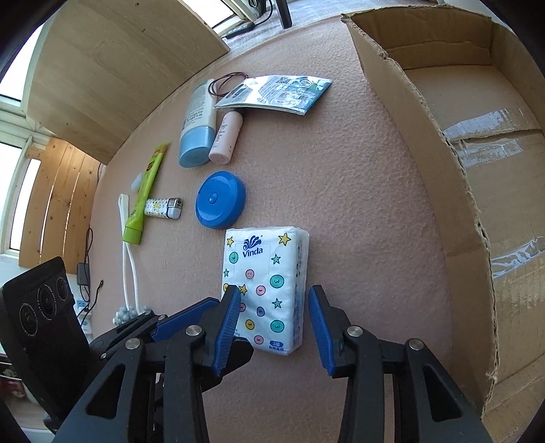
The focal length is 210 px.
Q1. camera to the white Vinda tissue pack seen at (264, 283) distance pls
Answer in meters.
A1. ~0.116 m

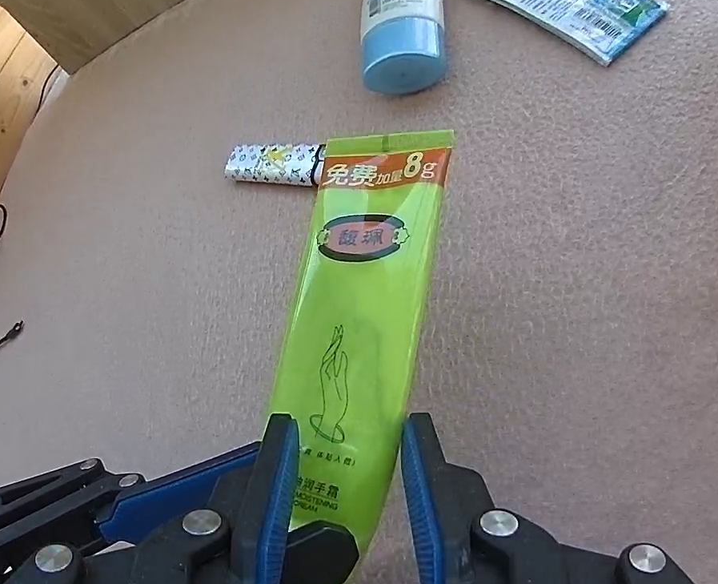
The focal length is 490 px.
Q2. camera to the patterned lighter seen at (273, 164) distance pls
Answer in meters.
A2. ~0.252 m

